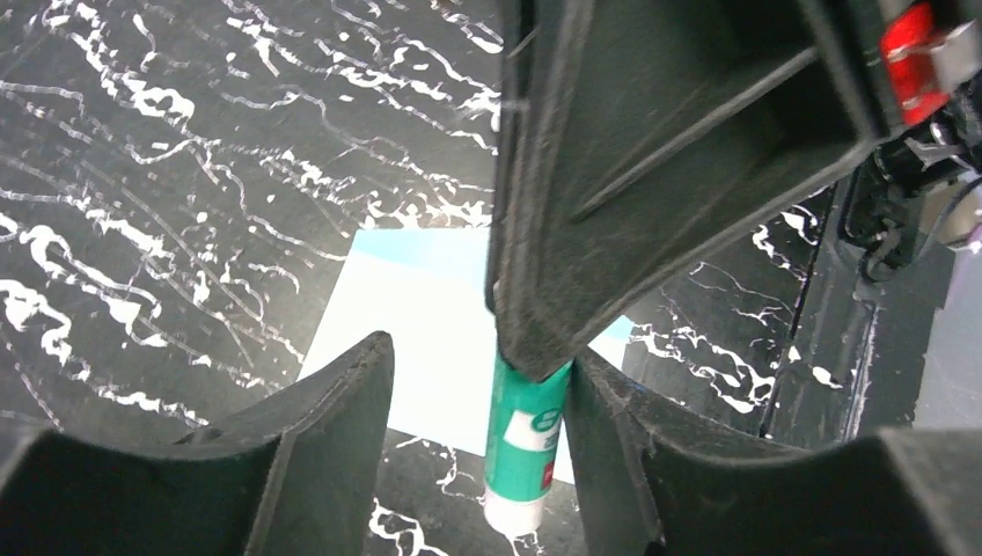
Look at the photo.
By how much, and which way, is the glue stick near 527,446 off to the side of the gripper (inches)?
Right: 0.5 inches
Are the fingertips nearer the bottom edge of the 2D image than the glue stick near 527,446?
No
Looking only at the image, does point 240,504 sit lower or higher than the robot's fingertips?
Lower
